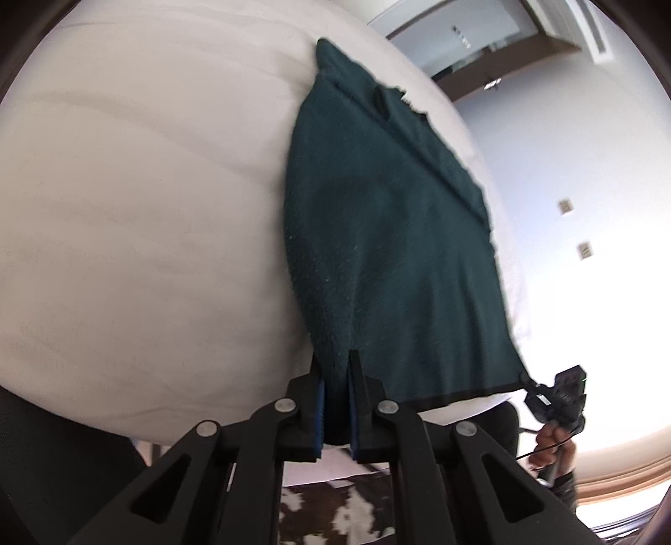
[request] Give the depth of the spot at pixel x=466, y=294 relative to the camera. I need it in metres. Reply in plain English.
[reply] The spot at pixel x=466, y=294 appears at a camera distance of 0.288 metres.
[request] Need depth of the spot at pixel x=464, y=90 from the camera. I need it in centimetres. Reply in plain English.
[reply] From the lens, the spot at pixel x=464, y=90 is about 152.2 centimetres away.
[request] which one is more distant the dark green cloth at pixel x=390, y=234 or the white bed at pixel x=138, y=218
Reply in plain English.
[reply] Seen from the camera, of the dark green cloth at pixel x=390, y=234 and the white bed at pixel x=138, y=218 the further one is the dark green cloth.
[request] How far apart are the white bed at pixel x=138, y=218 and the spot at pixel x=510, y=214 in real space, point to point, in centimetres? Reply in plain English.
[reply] The straight-line distance between the white bed at pixel x=138, y=218 and the spot at pixel x=510, y=214 is 177.3 centimetres.
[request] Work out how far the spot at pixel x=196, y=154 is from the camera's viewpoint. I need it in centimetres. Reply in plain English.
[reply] Relative to the camera, the spot at pixel x=196, y=154 sits at a depth of 11.9 centimetres.
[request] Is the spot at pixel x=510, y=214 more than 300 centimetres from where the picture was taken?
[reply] no
